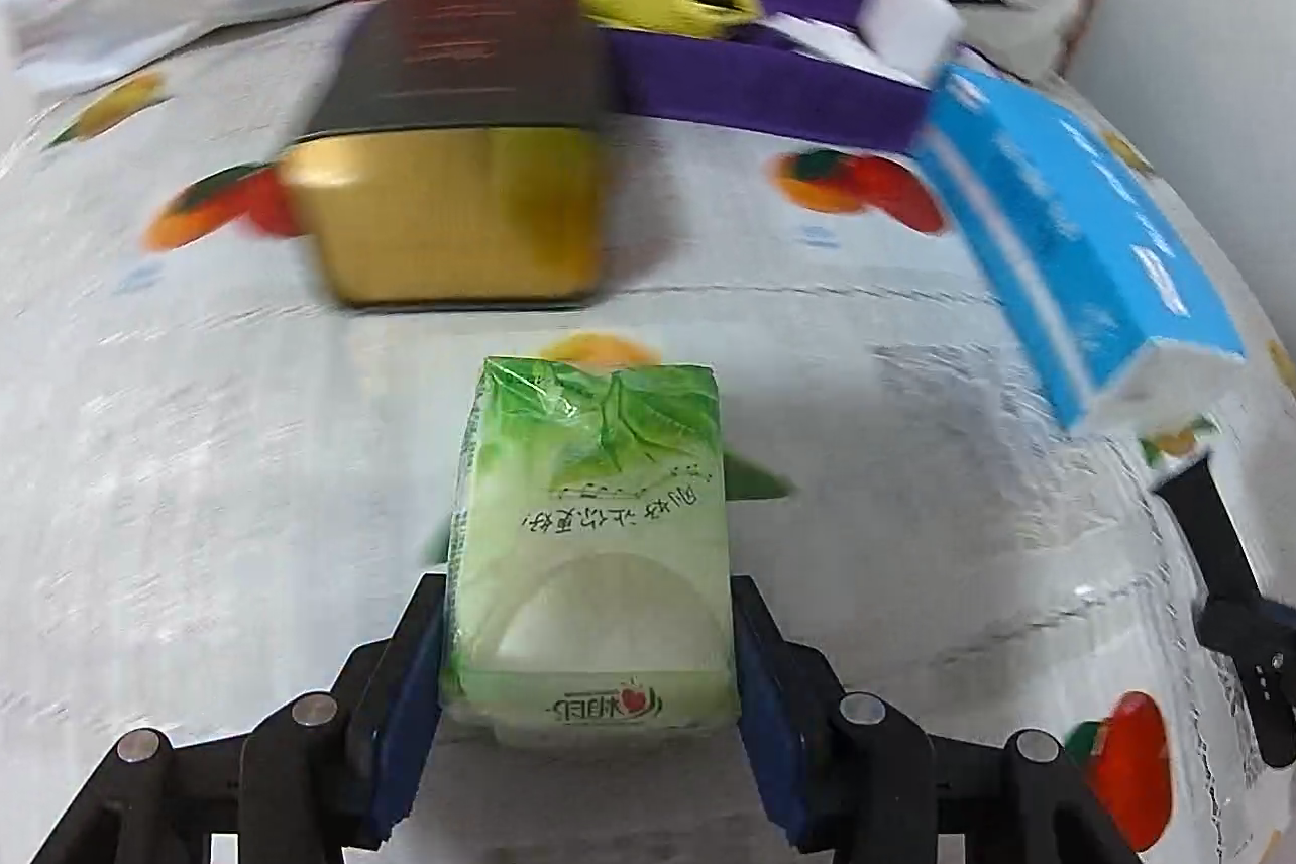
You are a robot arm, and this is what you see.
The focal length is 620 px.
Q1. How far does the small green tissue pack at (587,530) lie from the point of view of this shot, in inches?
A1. approximately 4.2 in

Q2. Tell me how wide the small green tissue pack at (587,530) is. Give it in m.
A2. approximately 0.050 m

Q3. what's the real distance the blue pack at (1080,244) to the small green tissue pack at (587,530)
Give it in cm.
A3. approximately 18.3 cm

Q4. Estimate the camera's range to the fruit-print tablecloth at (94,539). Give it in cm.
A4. approximately 12.8 cm

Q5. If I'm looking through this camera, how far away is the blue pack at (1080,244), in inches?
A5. approximately 5.8 in

